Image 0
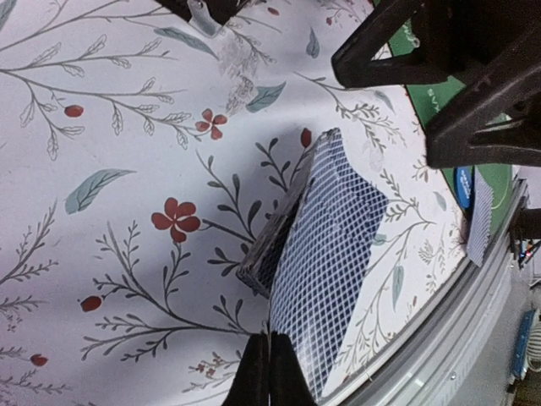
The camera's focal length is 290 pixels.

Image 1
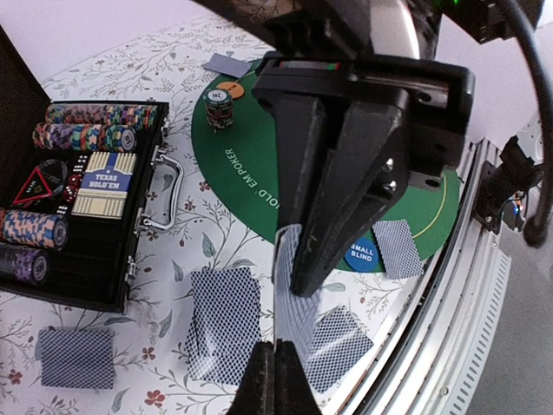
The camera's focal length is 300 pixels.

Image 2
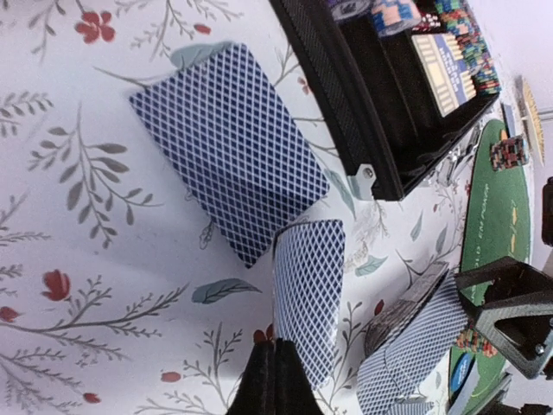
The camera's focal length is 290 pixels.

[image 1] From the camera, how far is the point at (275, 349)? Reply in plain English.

It's about 9.4 cm away.

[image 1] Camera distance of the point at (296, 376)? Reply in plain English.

Depth: 6.9 cm.

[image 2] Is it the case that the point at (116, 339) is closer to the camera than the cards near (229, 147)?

yes

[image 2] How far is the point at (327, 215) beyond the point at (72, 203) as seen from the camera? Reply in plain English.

Estimated 6.3 cm.

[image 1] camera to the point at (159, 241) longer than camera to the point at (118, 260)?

yes

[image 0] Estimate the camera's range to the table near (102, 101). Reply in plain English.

Around 10.2 cm.

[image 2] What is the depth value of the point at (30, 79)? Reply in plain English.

Its depth is about 8.0 cm.

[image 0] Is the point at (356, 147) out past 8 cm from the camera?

yes

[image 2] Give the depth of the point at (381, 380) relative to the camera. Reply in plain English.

14.9 cm, roughly.

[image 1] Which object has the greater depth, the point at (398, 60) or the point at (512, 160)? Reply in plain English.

It would be the point at (512, 160).

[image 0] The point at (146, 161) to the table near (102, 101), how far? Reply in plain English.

It's about 3.3 cm.

